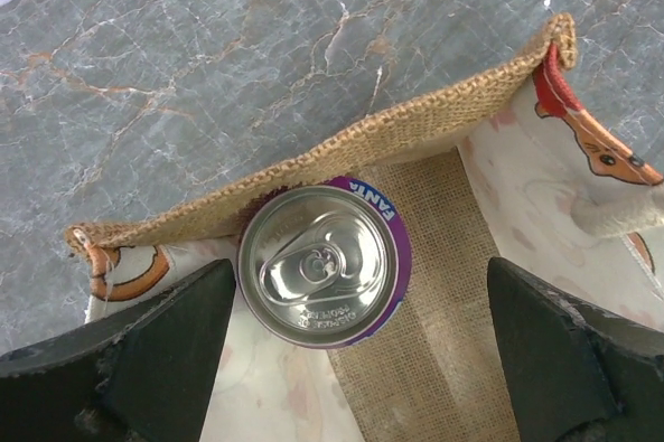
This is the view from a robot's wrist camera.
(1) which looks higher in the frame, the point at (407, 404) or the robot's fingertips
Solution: the robot's fingertips
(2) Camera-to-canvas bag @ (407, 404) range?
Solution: 25.4 centimeters
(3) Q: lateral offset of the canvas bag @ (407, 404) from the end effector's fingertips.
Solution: 2.7 centimeters right
